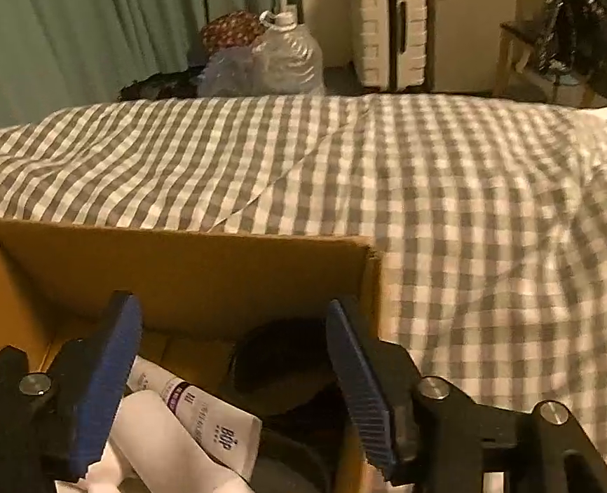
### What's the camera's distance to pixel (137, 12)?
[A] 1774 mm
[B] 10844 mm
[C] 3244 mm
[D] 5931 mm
[A] 1774 mm

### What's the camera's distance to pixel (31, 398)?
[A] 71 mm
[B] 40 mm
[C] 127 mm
[A] 71 mm

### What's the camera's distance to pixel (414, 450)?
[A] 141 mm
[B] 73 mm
[B] 73 mm

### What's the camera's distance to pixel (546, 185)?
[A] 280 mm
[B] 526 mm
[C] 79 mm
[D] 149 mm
[A] 280 mm

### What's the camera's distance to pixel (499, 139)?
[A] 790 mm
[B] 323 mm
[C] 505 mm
[B] 323 mm

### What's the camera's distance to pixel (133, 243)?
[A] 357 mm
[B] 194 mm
[B] 194 mm

